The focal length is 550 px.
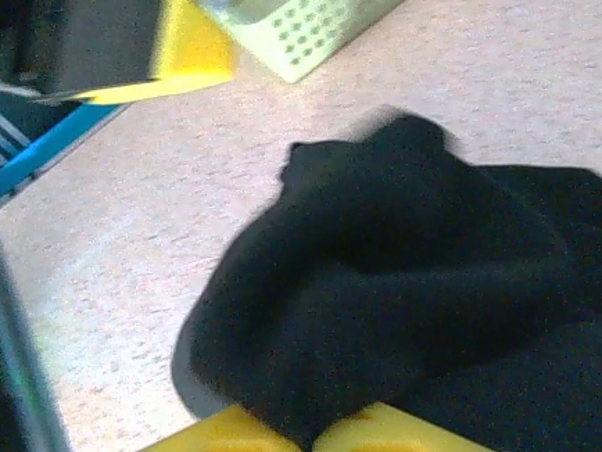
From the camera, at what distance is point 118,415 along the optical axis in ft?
1.306

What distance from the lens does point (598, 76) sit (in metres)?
0.406

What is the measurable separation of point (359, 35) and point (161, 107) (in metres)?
0.231

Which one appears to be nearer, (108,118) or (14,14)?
(14,14)

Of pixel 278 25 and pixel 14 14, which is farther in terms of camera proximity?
pixel 278 25

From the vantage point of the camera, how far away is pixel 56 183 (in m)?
0.592

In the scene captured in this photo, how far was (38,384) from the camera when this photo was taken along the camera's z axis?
17.44 inches

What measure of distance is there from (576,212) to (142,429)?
12.71 inches

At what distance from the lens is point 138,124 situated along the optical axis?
1.961 feet

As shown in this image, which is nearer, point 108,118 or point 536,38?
point 536,38

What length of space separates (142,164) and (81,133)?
15.5 cm

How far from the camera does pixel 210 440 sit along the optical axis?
0.073 meters

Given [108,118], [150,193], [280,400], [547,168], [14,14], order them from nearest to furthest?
[280,400]
[14,14]
[547,168]
[150,193]
[108,118]

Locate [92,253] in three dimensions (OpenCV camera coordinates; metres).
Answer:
(-0.195, 0.025, 0.507)

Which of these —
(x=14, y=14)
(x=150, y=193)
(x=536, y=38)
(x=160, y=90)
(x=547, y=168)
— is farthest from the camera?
(x=150, y=193)

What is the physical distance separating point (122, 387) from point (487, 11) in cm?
44.9

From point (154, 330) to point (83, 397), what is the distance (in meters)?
0.072

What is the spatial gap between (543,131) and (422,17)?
19.0 cm

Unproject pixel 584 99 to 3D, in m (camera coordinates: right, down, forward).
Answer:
(0.212, -0.095, 0.400)

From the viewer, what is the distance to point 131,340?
433 mm

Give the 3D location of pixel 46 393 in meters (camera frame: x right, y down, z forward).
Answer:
(-0.203, 0.133, 0.434)

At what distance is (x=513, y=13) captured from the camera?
1.569 ft

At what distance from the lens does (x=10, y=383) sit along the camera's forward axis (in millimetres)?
451
